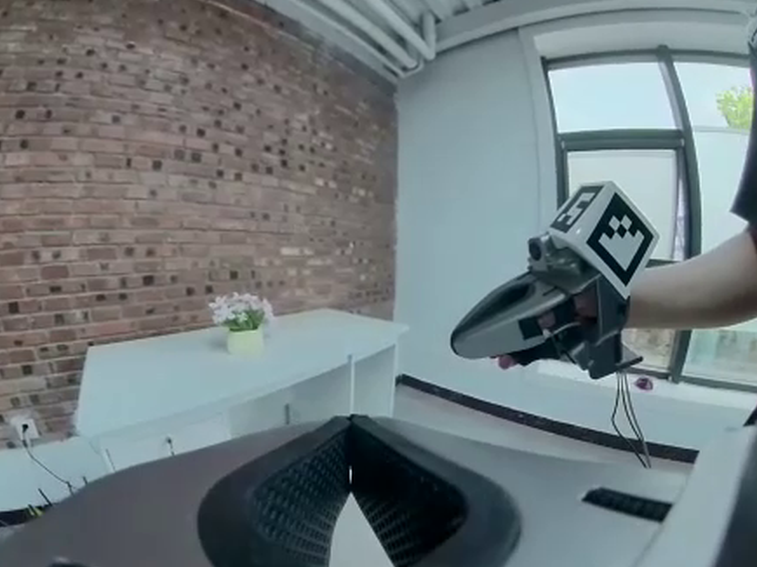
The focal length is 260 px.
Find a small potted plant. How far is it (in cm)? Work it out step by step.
Location: (241, 313)
Edge pixels: (241, 294), (241, 353)
Apparent size = 353 − 294 = 59 px
True size ≈ 20.5 cm
Distance = focal length × true size / apparent size = 260 × 20.5 / 59 = 90.3 cm
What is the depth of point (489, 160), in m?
1.57
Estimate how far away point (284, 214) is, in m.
1.38
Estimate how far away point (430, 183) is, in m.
1.89
